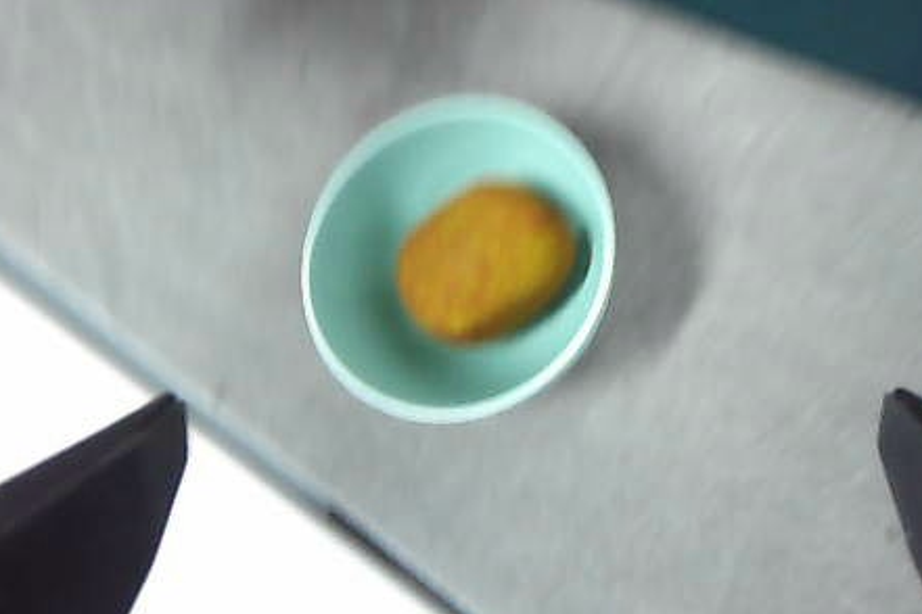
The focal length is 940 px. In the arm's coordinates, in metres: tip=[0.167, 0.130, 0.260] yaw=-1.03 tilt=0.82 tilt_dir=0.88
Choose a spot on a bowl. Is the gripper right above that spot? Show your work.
Bowl: pixel (369, 324)
Going straight down, the gripper lands at: (755, 531)
Gap right in the picture ≈ -0.140 m
Gap up in the picture ≈ 0.075 m
Picture right, in the arm's axes = (cos(yaw), sin(yaw)) = (cos(-1.03), sin(-1.03)) = (0.515, -0.857)
Picture up, in the arm's axes = (-sin(yaw), cos(yaw)) = (0.857, 0.515)
Move = gap right · picture right + gap up · picture up = -0.140 · (0.515, -0.857) + 0.075 · (0.857, 0.515) = (-0.008, 0.159) m
Target = tip + move = (0.167, 0.130) + (-0.008, 0.159) = (0.159, 0.289) m
Distance to move = √((-0.008)² + 0.159²) = 0.159 m
Lined up (within 0.02 m)? 0.159 ≥ 0.02, so no
